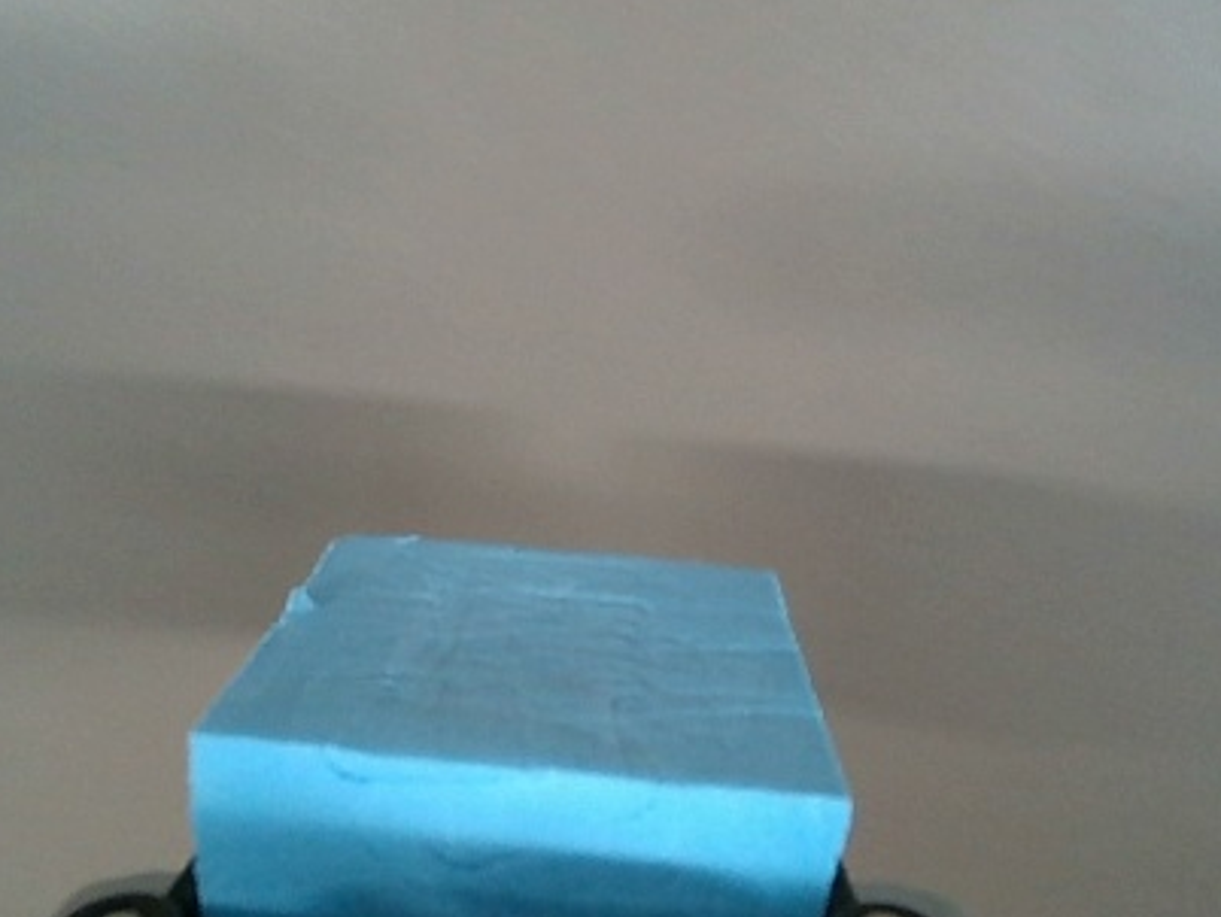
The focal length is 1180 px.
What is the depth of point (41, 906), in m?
0.294
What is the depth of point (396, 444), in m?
0.260
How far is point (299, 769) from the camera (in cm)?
11.2
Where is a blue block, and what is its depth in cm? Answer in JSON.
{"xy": [520, 797], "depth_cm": 11.3}
